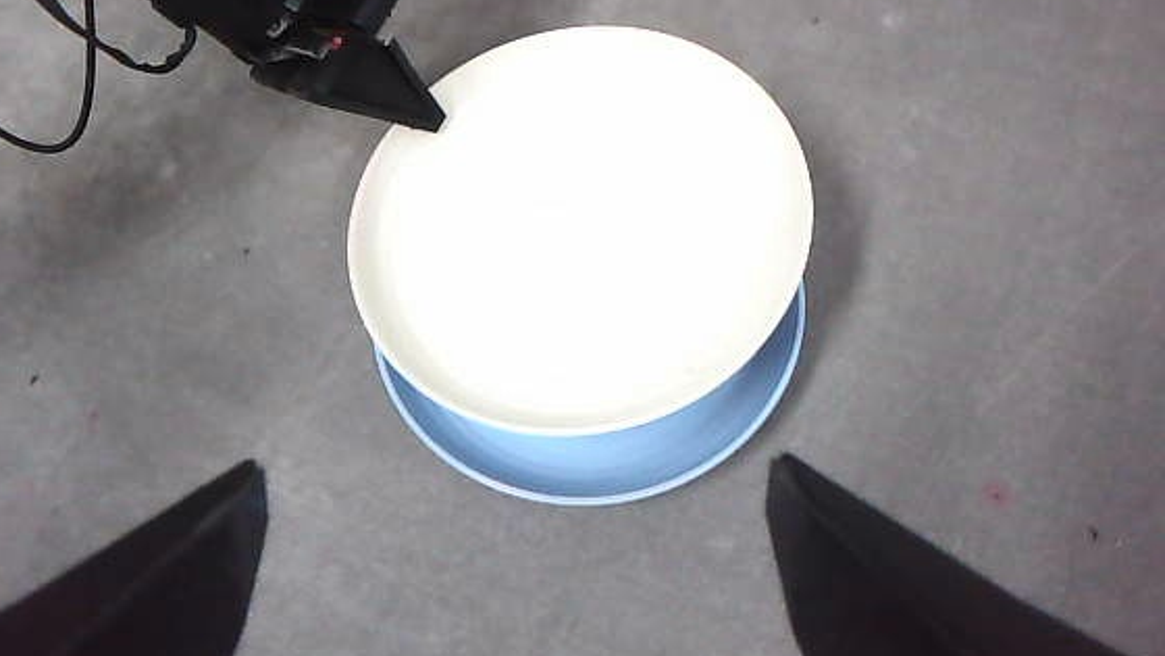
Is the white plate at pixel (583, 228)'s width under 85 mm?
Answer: no
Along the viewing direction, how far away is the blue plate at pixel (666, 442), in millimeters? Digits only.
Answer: 409
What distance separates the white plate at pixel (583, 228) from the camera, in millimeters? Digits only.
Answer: 435
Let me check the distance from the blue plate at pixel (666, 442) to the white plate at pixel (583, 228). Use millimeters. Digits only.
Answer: 104
